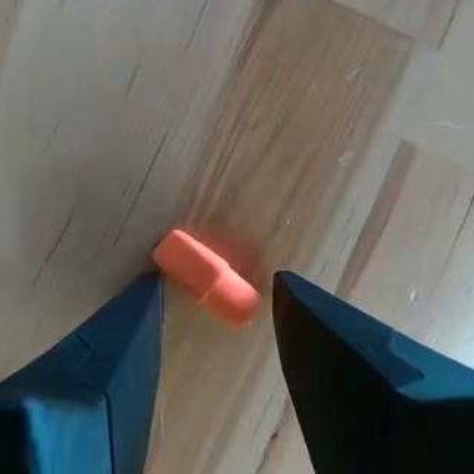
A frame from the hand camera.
From the fingertips, the distance to the tiny orange eraser at 189,261 comes to 13 millimeters.
